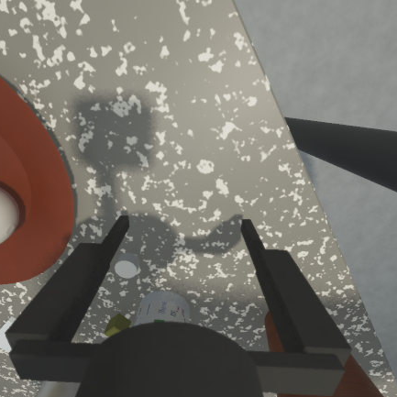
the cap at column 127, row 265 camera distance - 20.9 centimetres
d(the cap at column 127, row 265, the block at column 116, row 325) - 8.7 centimetres
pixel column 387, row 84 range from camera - 88.7 centimetres
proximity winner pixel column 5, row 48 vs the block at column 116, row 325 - pixel column 5, row 48
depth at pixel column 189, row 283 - 23.5 centimetres
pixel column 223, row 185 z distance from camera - 19.0 centimetres
